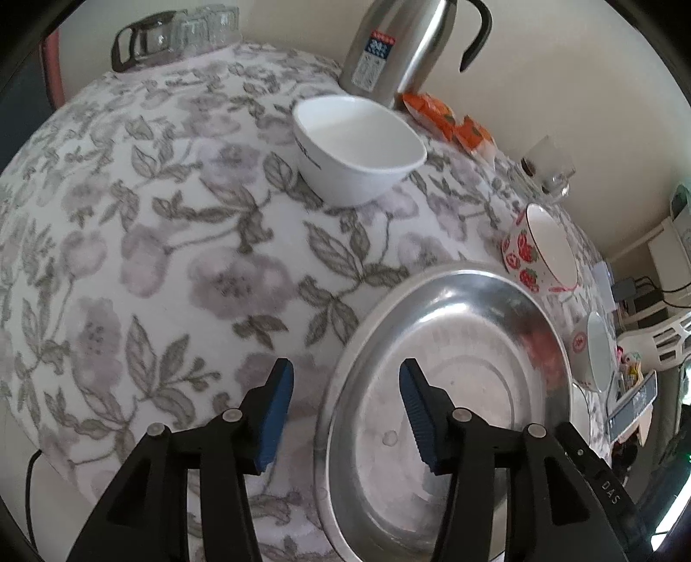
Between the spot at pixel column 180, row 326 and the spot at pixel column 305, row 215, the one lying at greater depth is the spot at pixel column 305, row 215.
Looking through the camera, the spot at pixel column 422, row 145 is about 203 millimeters away.
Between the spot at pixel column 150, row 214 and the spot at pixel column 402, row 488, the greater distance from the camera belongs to the spot at pixel column 150, row 214.
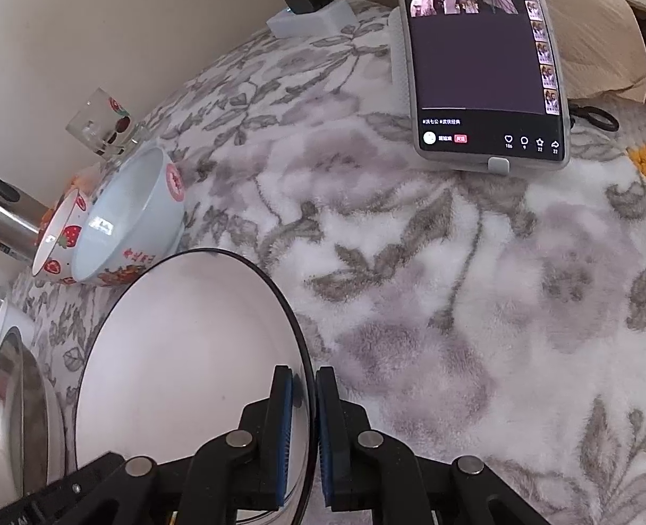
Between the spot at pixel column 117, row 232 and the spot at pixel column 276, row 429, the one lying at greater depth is the spot at pixel column 117, row 232.
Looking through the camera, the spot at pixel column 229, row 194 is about 219 millimeters away.
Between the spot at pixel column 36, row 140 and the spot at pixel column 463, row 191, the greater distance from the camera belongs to the spot at pixel column 36, row 140.
